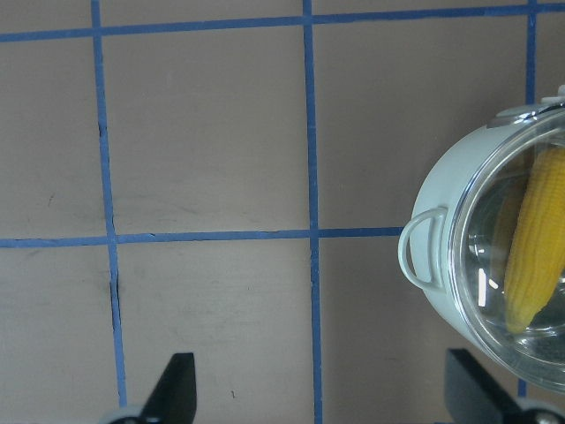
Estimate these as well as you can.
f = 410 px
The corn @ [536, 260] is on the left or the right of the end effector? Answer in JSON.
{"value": "right"}
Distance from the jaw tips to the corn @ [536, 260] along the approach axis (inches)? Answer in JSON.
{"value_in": 8}
